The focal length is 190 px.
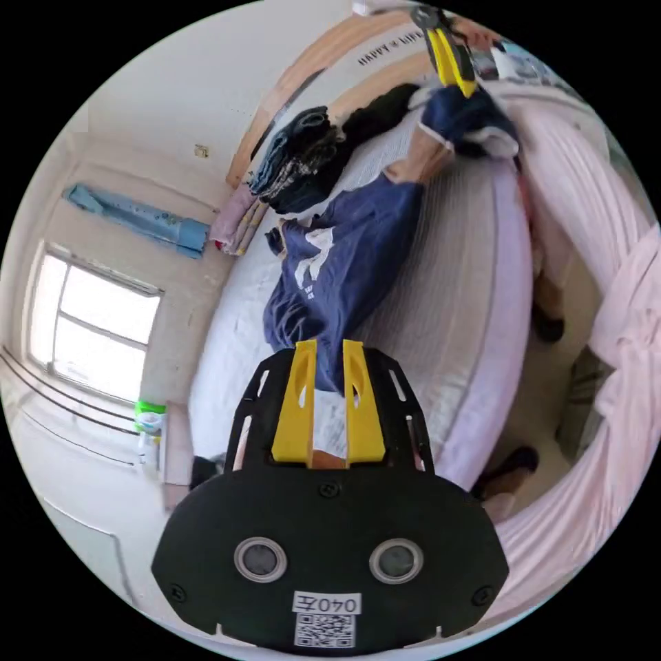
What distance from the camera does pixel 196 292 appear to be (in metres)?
1.65

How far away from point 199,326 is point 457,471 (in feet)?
7.28

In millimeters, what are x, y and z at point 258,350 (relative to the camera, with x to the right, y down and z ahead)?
(-247, 49, 592)

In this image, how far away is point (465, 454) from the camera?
0.16 metres

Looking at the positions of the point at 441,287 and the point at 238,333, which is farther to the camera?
the point at 238,333

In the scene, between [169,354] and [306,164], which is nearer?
[306,164]

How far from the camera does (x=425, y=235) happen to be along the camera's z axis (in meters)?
0.26

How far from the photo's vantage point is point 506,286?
0.17 metres

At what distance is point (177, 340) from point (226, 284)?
80.5 cm

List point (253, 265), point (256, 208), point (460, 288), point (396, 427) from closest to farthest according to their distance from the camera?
1. point (396, 427)
2. point (460, 288)
3. point (253, 265)
4. point (256, 208)

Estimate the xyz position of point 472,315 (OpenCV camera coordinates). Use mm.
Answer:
(160, -23, 192)

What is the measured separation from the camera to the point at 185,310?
1620 mm

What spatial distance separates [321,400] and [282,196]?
81.4cm

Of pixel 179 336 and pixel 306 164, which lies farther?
pixel 179 336

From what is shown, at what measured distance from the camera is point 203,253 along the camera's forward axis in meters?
1.59

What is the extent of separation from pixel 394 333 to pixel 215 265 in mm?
2079

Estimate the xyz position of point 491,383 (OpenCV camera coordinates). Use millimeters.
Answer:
(169, 52, 164)

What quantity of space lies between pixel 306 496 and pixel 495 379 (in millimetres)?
216

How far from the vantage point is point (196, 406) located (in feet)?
4.23

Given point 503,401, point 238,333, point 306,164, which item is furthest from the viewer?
point 238,333

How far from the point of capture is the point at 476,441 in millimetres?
156

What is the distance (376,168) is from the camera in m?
0.42

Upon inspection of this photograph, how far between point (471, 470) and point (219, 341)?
1335 mm
